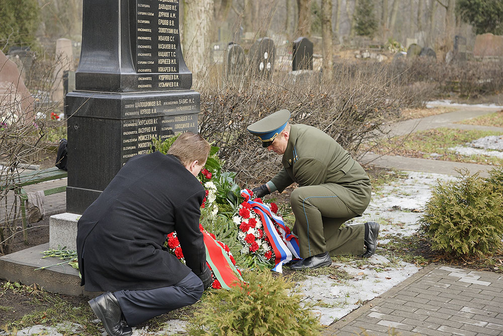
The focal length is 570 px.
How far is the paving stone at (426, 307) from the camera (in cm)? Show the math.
Edges: (409, 304), (439, 307)
True size ≈ 22.3 cm
Size in the image = sqrt((439 - 409)^2 + (307 - 304)^2) = 30 px
Depth = focal length * true size / size in the image = 570 * 22.3 / 30 = 423.7 cm
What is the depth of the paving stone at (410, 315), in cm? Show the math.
Edges: (389, 316), (426, 313)
True size ≈ 26.4 cm
Size in the image = sqrt((426 - 389)^2 + (316 - 313)^2) = 37 px
Depth = focal length * true size / size in the image = 570 * 26.4 / 37 = 406.7 cm
